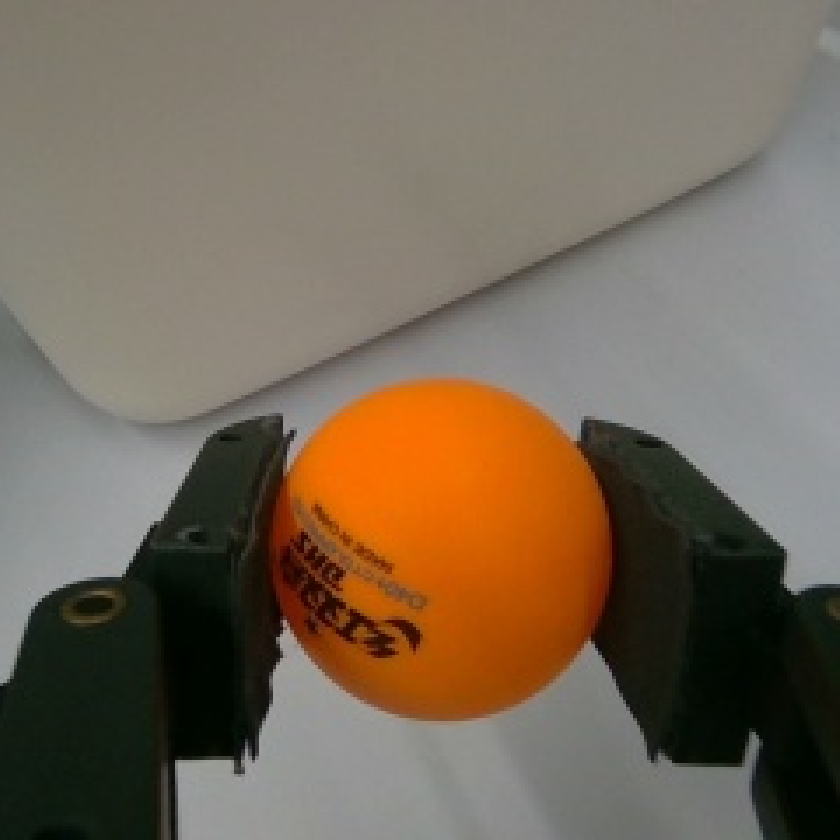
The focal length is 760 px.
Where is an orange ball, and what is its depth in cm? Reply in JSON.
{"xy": [442, 551], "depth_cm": 6.2}
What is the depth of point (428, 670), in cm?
6.5
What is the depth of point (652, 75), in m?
0.191
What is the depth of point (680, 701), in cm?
7.2
